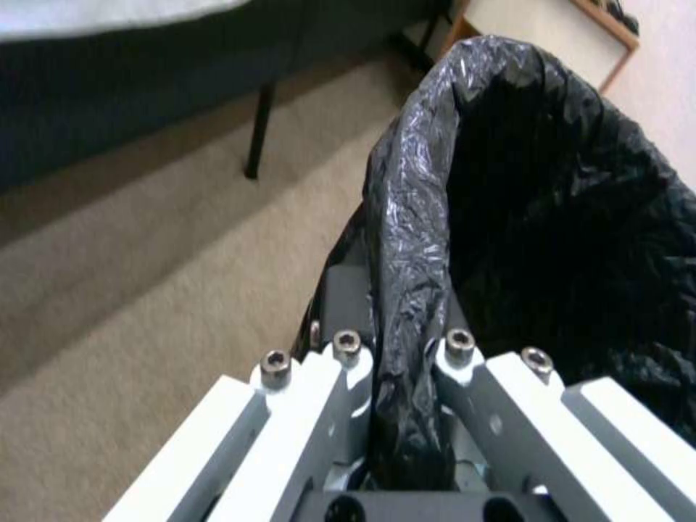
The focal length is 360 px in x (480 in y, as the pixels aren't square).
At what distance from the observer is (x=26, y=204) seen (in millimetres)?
488

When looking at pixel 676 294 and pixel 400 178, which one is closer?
pixel 400 178

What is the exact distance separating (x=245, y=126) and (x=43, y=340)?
1.576ft

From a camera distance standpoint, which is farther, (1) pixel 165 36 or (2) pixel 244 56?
(2) pixel 244 56

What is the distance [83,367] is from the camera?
0.423 m

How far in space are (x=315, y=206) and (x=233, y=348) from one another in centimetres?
30.7

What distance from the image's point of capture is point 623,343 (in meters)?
0.191

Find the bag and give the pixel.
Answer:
[412, 240]

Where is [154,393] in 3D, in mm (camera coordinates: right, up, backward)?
(-242, -128, -443)

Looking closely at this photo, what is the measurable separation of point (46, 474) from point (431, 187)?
46.0 centimetres

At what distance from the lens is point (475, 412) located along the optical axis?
0.278 ft

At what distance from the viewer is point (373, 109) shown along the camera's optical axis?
1063mm

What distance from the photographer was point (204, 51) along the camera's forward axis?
1.260 ft

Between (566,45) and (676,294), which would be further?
(566,45)

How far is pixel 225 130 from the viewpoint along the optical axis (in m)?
0.741

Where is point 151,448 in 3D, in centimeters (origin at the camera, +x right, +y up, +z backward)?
(-23.1, -16.9, -41.5)

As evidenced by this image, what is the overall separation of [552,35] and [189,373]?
0.973m

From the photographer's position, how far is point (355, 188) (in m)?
0.831
